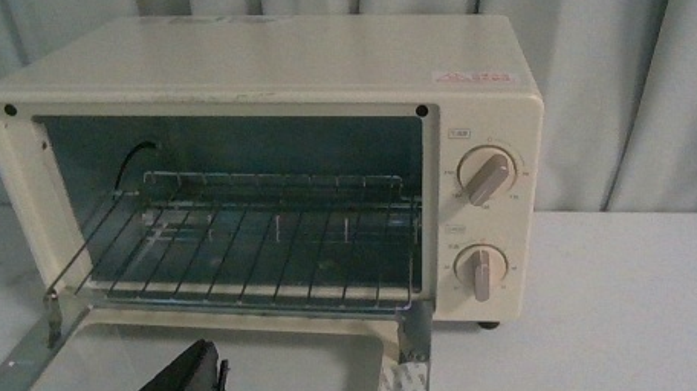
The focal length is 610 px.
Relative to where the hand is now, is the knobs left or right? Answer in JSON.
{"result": "right"}

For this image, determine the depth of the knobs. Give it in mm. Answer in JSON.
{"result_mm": 372}

